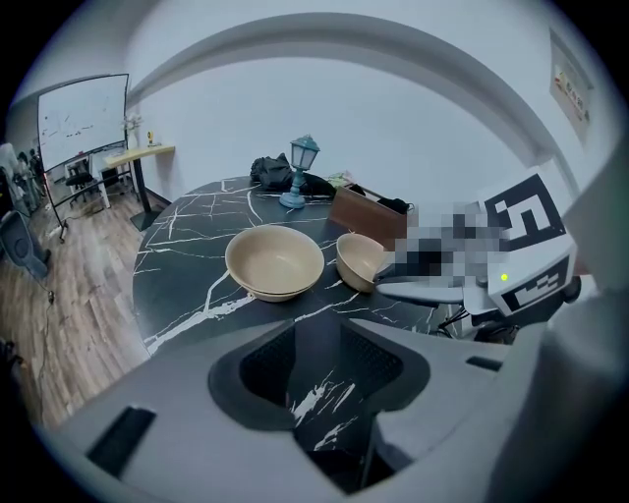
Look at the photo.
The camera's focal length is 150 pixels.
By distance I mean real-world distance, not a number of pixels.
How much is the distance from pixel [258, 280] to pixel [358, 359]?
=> ~5.9 inches
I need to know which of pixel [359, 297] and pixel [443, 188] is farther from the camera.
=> pixel [443, 188]
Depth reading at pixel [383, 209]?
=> ~12.8 inches
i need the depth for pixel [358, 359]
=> ~3.3 inches
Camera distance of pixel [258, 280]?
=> ~7.4 inches
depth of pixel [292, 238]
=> ~8.6 inches
